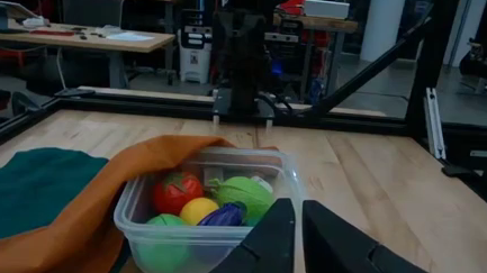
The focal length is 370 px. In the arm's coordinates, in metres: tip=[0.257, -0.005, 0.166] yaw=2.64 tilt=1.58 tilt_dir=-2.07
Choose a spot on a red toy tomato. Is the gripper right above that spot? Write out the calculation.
Red toy tomato: pixel (179, 188)
Where the gripper would land: below the image
Error right in the image ≈ -0.089 m
Error up in the image ≈ 0.254 m
Image right, in the arm's axes = (cos(yaw), sin(yaw)) = (cos(2.64), sin(2.64)) = (-0.877, 0.481)
Image up, in the arm's axes = (-sin(yaw), cos(yaw)) = (-0.481, -0.877)
Move = error right × image right + error up × image up = -0.089 × (-0.877, 0.481) + 0.254 × (-0.481, -0.877) = (-0.044, -0.266) m
New position = tip + move = (0.257, -0.005) + (-0.044, -0.266) = (0.213, -0.271) m
Length of the move = √((-0.044)² + (-0.266)²) = 0.270 m
Lined up (within 0.02 m)? 0.270 ≥ 0.02, so no
